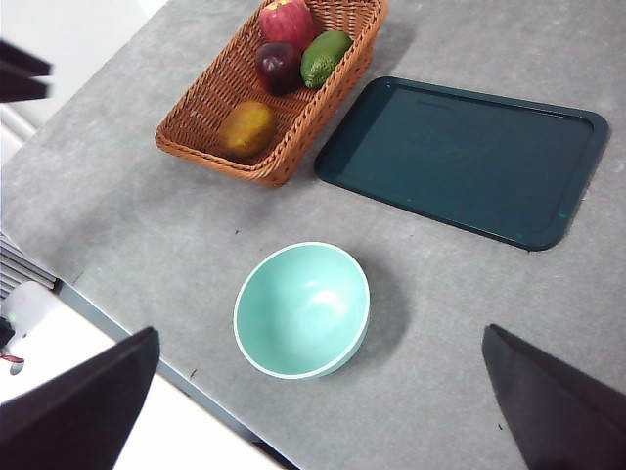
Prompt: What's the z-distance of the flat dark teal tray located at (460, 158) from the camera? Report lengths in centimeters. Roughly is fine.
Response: About 45 cm from the camera.

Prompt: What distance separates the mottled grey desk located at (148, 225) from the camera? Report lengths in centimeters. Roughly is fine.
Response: Roughly 55 cm.

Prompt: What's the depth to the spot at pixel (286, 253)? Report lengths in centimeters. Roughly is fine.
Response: Depth: 41 cm.

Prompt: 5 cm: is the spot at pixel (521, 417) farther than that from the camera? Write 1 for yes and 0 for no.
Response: 1

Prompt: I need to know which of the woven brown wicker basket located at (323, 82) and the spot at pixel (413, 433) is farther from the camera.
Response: The woven brown wicker basket located at (323, 82).

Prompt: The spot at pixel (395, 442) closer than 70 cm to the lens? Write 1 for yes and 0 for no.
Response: 1

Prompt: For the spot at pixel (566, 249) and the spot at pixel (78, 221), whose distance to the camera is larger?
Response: The more distant is the spot at pixel (78, 221).

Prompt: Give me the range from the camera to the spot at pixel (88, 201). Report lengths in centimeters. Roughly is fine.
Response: Around 61 cm.

